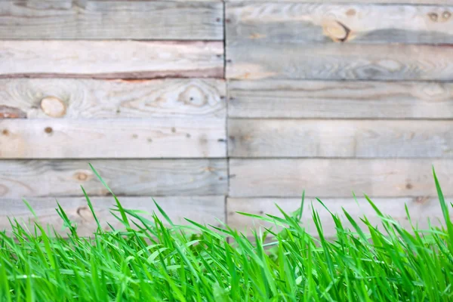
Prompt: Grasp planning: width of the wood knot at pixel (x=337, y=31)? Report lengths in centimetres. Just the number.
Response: 7

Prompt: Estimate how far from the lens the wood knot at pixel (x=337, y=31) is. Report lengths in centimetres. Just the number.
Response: 157

